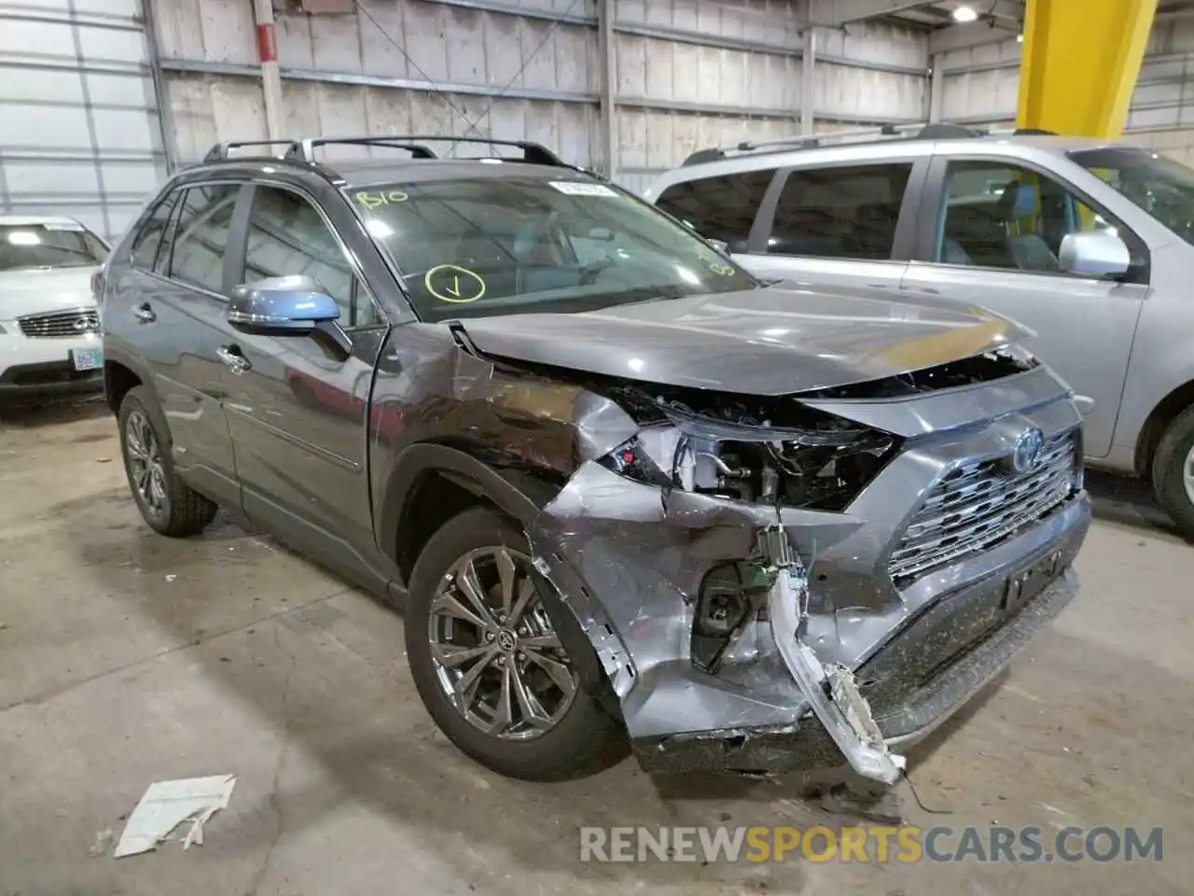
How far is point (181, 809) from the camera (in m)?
2.387
